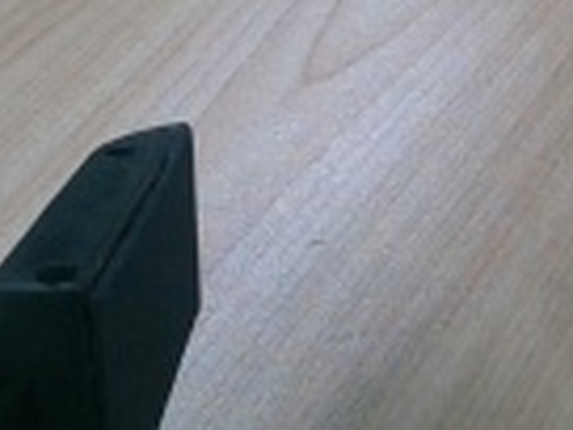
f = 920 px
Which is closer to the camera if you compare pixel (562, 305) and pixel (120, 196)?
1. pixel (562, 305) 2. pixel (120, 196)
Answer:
2
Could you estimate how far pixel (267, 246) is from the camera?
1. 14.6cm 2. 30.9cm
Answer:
1
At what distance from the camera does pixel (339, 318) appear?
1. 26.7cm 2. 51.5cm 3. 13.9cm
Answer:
3
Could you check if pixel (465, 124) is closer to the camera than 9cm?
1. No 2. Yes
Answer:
1
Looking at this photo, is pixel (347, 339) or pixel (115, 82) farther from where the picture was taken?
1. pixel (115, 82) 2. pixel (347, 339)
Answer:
1
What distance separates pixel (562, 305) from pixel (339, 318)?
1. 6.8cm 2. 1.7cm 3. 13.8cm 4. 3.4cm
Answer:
4
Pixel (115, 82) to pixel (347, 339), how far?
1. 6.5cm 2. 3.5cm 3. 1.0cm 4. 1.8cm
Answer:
1
